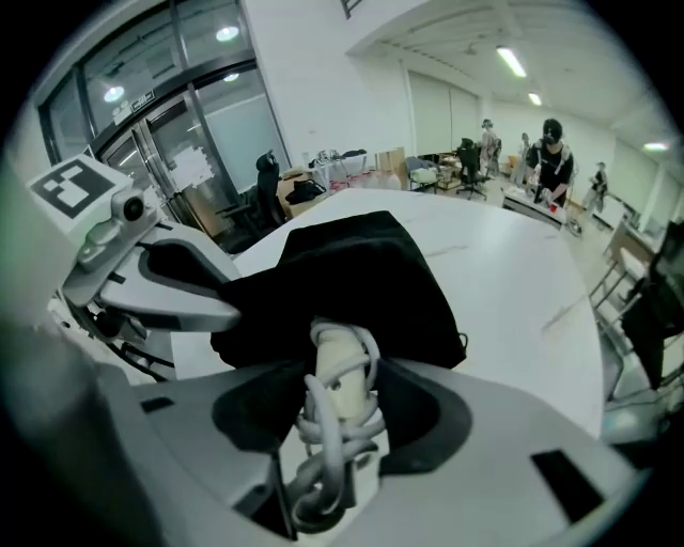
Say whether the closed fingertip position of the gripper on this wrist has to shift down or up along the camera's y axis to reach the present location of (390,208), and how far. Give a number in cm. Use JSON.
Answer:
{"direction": "up", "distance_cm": 22.6}

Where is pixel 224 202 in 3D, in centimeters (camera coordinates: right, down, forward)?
(-173.6, -108.3, 194.1)

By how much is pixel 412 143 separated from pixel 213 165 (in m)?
3.33

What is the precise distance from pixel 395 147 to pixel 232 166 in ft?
8.71

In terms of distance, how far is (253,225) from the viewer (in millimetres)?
1204

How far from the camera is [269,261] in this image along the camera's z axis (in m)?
0.33

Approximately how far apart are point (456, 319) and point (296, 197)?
183.6cm

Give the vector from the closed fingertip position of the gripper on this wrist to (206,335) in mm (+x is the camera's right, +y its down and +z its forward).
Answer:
(-221, 47, 107)

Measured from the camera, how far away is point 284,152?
1.96 m

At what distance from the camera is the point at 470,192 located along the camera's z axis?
2.58m

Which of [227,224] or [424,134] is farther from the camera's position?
[424,134]

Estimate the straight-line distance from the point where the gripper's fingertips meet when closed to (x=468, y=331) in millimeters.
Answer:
155

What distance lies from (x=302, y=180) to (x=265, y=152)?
0.86 metres

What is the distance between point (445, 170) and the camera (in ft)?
9.46

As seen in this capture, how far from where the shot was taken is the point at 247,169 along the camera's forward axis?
1.87 meters

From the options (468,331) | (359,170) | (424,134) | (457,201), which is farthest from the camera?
(424,134)

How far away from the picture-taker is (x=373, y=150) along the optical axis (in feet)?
7.30

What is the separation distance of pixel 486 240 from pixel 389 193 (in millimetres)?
325

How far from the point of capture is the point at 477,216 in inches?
11.79

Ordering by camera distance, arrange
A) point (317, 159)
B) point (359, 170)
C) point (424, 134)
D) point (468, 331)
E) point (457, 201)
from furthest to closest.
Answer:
point (424, 134) → point (359, 170) → point (317, 159) → point (457, 201) → point (468, 331)

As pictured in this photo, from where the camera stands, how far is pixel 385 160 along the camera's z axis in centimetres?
202.9

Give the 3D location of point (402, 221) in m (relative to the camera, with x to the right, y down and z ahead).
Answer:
(0.130, -0.120, 0.334)

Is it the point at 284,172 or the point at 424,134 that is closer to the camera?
the point at 284,172

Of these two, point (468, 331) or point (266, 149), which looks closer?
point (468, 331)

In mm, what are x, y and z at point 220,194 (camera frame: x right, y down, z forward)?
(-1765, -1170, 1855)

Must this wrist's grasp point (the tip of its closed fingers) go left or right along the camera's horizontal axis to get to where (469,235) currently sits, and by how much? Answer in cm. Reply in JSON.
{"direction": "right", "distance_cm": 24.9}

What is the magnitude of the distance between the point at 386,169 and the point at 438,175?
5.499ft
